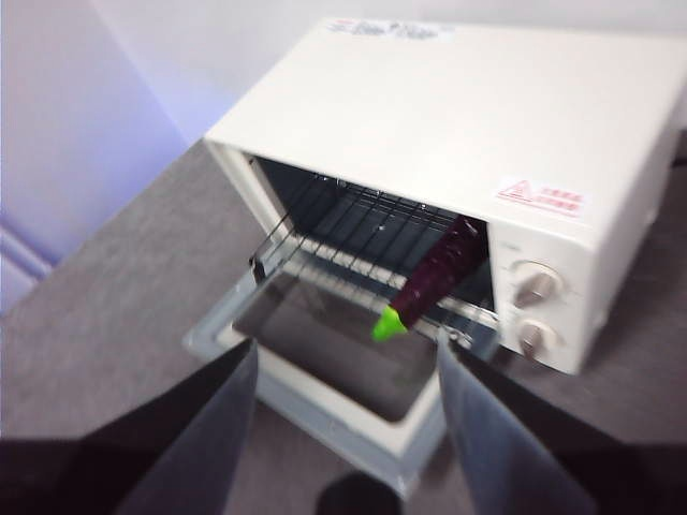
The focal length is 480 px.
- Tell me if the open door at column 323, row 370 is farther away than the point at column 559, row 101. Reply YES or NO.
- YES.
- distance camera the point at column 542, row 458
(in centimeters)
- 7.9 cm.
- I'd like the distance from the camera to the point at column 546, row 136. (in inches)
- 13.0 in.
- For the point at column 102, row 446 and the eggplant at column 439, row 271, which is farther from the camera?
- The eggplant at column 439, row 271.
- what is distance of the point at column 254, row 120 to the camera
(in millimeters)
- 446 mm.
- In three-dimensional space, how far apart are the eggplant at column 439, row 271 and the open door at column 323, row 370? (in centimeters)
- 17.7 cm.
